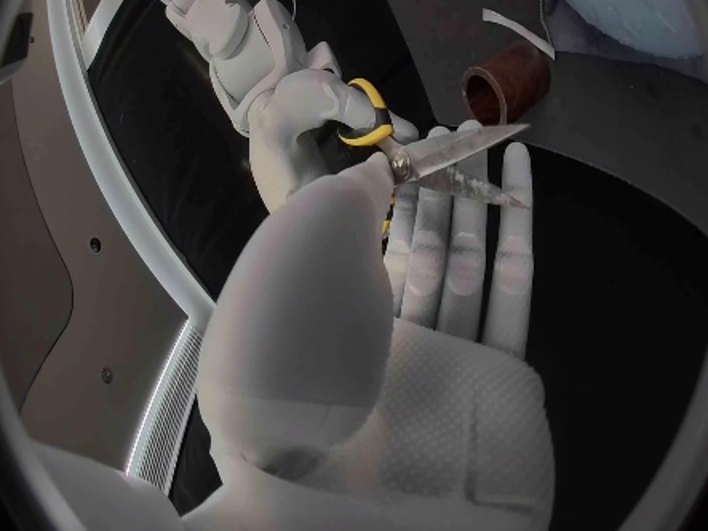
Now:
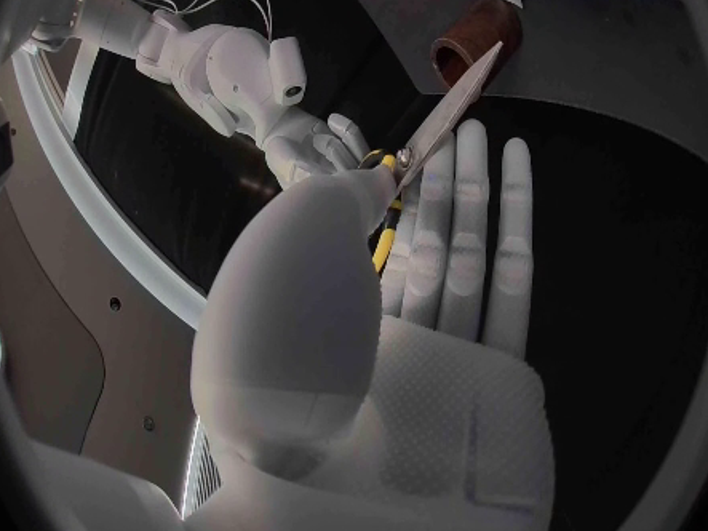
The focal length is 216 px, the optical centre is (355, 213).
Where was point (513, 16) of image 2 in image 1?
[544, 66]
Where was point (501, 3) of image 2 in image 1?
[535, 51]
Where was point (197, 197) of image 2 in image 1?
[197, 164]
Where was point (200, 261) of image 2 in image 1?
[188, 228]
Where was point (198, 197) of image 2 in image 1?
[198, 164]
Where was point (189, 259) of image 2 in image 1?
[177, 224]
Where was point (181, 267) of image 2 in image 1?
[167, 230]
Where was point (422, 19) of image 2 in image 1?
[454, 48]
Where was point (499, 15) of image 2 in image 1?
[532, 61]
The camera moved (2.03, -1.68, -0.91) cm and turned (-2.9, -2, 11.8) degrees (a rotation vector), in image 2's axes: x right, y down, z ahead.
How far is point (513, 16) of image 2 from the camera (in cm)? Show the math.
Same point in image 1: (544, 66)
Lens distortion: too large to triangulate
Estimated depth: about 19.2 cm
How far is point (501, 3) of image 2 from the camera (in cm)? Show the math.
Same point in image 1: (535, 51)
Lens distortion: too large to triangulate
Estimated depth: about 19.3 cm
